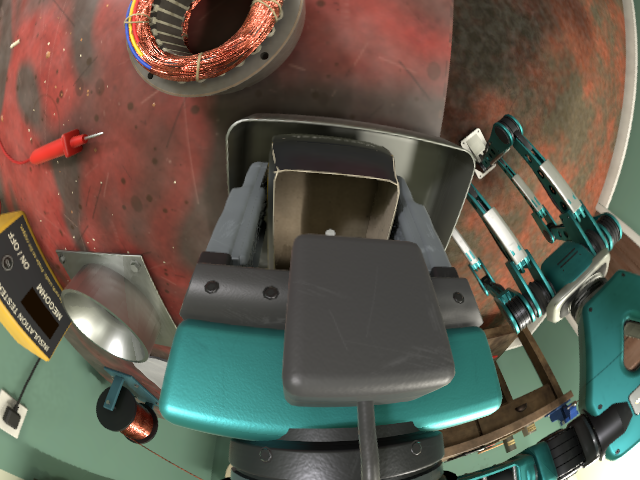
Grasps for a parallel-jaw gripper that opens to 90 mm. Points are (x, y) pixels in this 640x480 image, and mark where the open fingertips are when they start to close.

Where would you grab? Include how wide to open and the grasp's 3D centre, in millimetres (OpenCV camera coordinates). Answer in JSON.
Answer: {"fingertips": [[84, 119], [95, 151]], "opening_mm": 32, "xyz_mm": [-196, -89, 136]}

